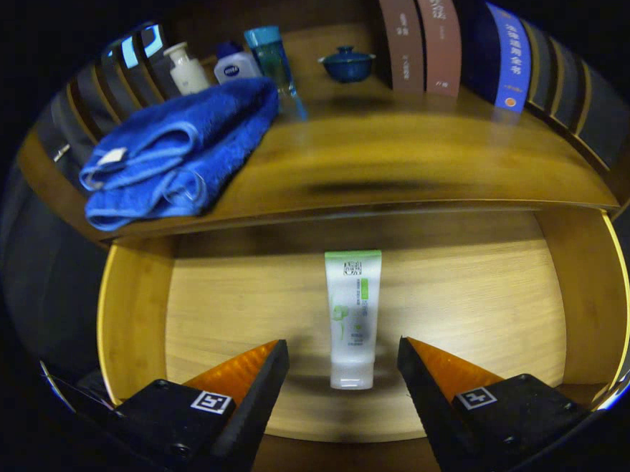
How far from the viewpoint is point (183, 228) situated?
15.4 cm

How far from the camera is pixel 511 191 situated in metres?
0.113

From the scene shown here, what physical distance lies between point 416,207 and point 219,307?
239mm

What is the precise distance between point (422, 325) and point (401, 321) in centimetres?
2.2

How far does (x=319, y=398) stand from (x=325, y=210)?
20.5 cm

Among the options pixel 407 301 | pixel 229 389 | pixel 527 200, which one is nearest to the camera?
pixel 229 389

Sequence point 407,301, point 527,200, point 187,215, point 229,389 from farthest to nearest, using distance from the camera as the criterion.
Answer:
point 407,301
point 187,215
point 527,200
point 229,389

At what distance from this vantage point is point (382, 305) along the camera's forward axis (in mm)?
214

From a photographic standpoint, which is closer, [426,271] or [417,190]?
[417,190]

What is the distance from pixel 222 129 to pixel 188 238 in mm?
214

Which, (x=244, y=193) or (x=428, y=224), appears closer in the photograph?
(x=244, y=193)

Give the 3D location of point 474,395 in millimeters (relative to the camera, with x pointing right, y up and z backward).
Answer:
(55, -65, -49)

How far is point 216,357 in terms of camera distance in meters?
0.218

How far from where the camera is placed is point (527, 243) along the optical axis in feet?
0.671

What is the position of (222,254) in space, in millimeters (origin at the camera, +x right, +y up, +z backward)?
(-117, -25, -280)

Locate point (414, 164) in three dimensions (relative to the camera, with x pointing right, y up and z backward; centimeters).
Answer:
(6.5, 5.6, -14.0)

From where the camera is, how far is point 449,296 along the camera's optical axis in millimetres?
203

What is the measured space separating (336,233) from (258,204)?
5.18 inches

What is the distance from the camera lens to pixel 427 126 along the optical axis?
6.56 inches

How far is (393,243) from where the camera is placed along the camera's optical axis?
9.59 inches

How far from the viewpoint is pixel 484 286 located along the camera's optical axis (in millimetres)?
198

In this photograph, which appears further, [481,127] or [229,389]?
[481,127]

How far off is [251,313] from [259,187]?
159 millimetres
